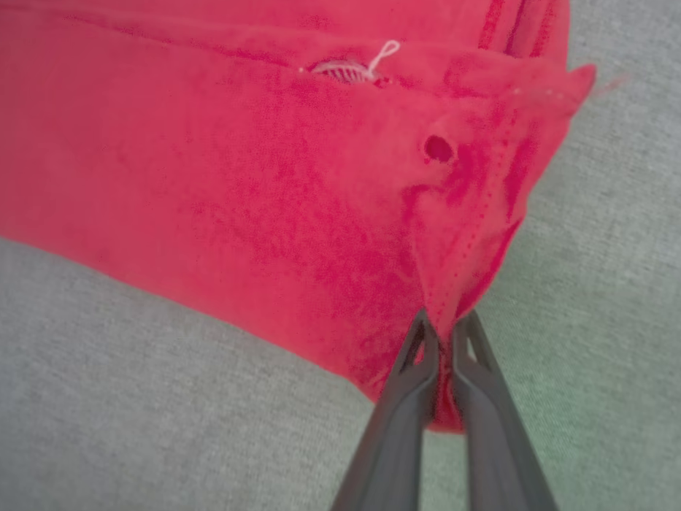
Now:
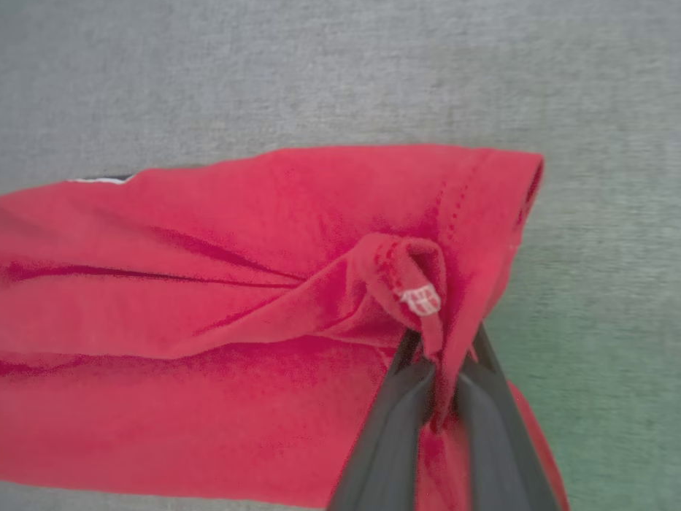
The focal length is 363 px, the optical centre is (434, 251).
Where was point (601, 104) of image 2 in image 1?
out of view
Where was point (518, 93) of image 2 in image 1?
[675, 228]
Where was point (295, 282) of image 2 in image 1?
hidden
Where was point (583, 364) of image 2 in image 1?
[655, 490]
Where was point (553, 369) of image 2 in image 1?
[629, 487]
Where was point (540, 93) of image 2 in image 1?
out of view
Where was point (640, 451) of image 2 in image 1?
out of view
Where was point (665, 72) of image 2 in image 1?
out of view
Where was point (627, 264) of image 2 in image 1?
out of view
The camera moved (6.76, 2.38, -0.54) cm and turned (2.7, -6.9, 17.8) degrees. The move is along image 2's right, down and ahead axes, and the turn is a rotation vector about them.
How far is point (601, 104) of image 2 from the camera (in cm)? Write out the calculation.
Same point in image 1: out of view, so can't triangulate
Depth ≈ 12.2 cm
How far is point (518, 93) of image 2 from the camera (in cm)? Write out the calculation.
Same point in image 1: (675, 228)
Lens distortion: small
With the camera's turn undone = (675, 228) rotated by (-2.7, 6.9, -17.8) degrees = (723, 158)
Parallax in x = 723 − 518 = 205 px
Pixels from centre = 723 − 434 = 289 px
Depth = (focal length × move right − pixels from centre × move ahead) / parallax = (363 × 6.76 − 289 × (-0.54)) / 205 = (2453.88 − (-156.06)) / 205 = 2609.94 / 205 = 12.7 cm
